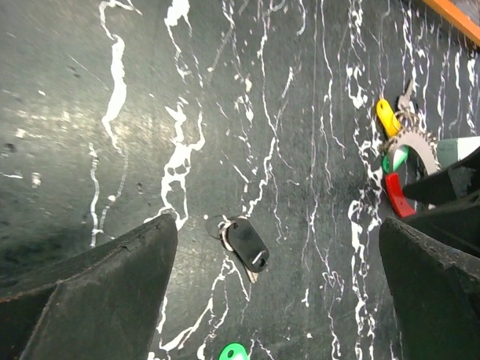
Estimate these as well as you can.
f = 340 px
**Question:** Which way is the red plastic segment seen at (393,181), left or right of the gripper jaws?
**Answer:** right

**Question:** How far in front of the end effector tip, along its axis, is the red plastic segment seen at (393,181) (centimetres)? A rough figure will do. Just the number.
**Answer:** 15

